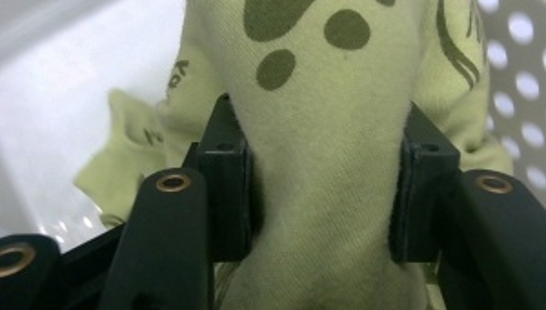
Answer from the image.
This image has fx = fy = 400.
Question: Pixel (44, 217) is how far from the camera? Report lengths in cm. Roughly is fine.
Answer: ~19 cm

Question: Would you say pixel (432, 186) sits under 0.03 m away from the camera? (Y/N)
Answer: N

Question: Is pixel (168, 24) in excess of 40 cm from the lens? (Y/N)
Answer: N

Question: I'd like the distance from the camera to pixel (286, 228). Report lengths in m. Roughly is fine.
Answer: ~0.07 m

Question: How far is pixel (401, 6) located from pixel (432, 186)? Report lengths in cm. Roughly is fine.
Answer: ~4 cm

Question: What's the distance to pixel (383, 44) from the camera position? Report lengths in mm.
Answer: ~75 mm

